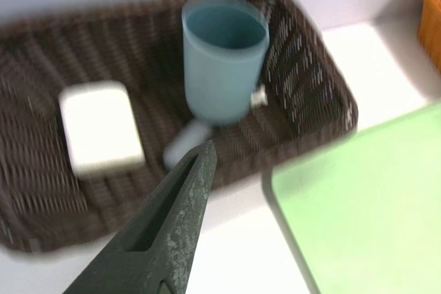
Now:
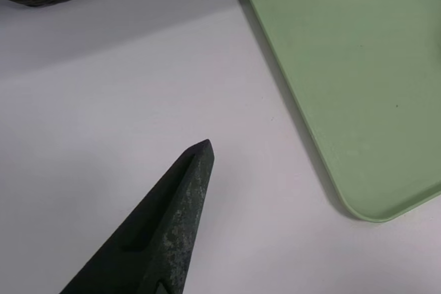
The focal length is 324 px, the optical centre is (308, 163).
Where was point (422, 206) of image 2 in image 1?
out of view
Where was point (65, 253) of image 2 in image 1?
out of view
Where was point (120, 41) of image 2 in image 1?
hidden
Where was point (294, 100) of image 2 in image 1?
[314, 283]
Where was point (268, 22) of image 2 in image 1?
[289, 216]
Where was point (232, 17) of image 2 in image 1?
[261, 213]
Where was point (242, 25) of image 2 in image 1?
[269, 220]
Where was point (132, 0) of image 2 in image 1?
hidden
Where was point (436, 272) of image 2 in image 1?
out of view
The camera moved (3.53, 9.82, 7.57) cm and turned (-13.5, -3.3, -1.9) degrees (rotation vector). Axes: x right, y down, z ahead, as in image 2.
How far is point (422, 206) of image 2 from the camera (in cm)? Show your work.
In image 1: out of view, so can't triangulate
Depth by eye ≈ 28.6 cm
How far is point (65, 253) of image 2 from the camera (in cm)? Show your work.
In image 1: out of view, so can't triangulate
Depth by eye ≈ 23.1 cm
